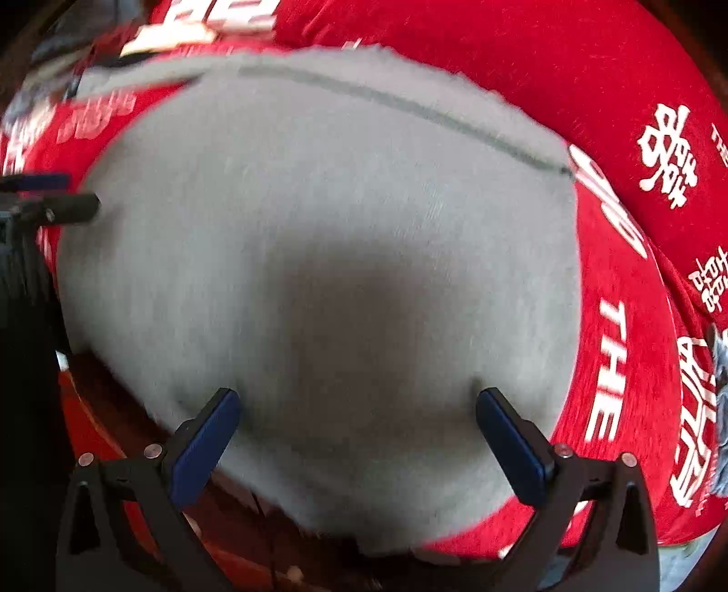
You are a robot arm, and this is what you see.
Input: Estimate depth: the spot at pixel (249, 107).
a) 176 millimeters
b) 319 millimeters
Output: a
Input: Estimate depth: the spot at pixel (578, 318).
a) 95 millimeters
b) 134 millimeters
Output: b
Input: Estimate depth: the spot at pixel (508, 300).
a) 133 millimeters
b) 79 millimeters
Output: a
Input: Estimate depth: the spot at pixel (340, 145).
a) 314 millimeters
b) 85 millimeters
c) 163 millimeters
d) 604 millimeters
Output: c
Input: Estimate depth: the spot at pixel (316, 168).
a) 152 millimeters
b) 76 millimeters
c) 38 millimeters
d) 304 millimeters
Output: a
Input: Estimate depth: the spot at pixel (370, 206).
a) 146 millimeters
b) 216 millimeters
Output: a
